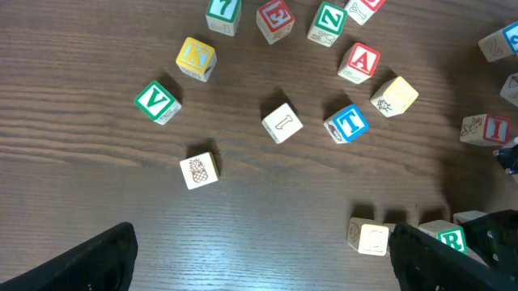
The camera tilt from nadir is 5°.
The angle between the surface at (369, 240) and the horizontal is 0°.
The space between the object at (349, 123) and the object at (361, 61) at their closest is 3.1 cm.
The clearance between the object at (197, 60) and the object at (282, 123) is 7.2 cm.
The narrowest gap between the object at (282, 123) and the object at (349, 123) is 3.0 cm.
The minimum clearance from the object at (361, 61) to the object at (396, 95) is 1.7 cm.
